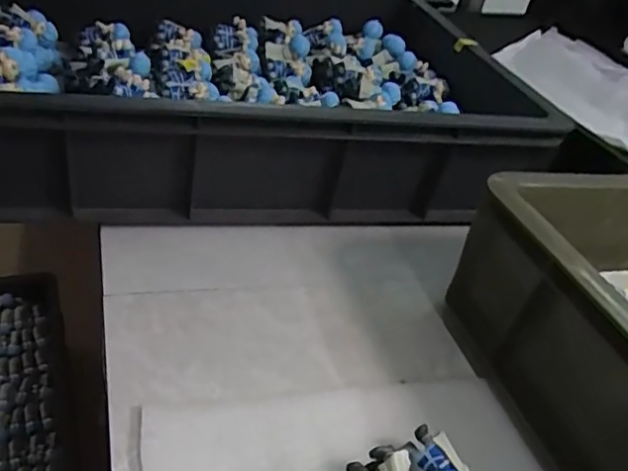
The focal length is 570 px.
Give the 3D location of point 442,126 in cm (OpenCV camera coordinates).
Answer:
(11.3, -9.7, 53.2)

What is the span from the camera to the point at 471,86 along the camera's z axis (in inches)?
29.34

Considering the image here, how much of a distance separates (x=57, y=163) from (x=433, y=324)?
34.0cm

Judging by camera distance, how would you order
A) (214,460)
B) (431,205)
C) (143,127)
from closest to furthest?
(214,460) < (143,127) < (431,205)

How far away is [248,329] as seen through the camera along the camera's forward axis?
43.6 centimetres

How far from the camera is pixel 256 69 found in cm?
68.9

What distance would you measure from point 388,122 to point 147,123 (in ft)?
0.676

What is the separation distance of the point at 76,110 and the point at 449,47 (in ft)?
1.575

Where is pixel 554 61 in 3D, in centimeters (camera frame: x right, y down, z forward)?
(38.4, -27.9, 98.9)

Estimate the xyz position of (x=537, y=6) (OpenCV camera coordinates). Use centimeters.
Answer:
(42.5, -43.9, 118.3)

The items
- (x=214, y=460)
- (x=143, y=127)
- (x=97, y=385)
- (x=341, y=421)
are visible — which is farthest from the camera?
(x=97, y=385)

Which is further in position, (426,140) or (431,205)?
(431,205)

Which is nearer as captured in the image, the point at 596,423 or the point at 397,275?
the point at 596,423

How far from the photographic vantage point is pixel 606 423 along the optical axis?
1.474 feet

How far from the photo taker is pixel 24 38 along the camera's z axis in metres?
0.537

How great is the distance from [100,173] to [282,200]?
16.8 cm

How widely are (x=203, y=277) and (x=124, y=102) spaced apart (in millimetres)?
154

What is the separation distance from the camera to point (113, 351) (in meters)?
0.389

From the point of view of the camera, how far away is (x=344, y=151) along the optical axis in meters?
0.515

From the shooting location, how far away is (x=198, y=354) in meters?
0.406

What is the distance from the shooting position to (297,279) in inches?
19.90

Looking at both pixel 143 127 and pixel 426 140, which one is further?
pixel 426 140

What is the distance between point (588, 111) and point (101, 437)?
93.4cm
